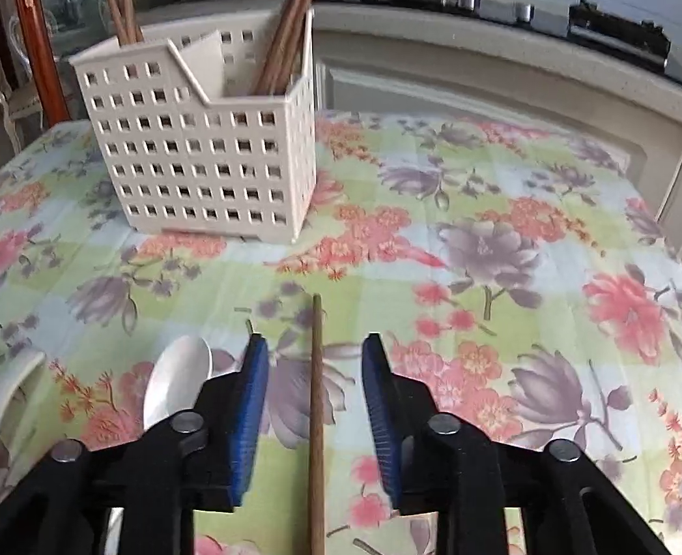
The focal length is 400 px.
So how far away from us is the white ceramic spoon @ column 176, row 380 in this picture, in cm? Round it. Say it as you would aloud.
Nineteen centimetres.
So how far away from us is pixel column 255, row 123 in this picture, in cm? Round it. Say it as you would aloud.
Twenty-one centimetres.
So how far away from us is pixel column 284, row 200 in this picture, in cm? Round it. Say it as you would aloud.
Twenty-five centimetres.
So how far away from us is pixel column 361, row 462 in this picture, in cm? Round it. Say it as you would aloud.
Seventeen centimetres.
